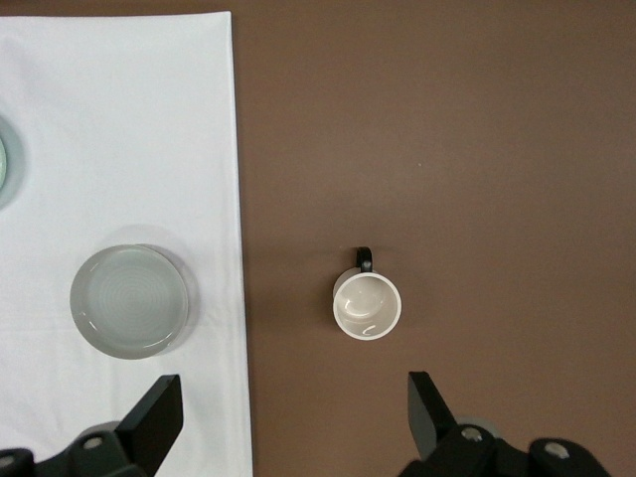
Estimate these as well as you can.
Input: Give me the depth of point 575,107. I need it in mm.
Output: 594 mm
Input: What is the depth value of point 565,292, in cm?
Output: 62.1 cm
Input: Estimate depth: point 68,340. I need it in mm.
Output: 624 mm
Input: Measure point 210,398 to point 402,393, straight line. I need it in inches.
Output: 12.6 in
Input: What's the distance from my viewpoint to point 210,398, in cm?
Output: 63.5 cm
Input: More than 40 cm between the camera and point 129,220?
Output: yes
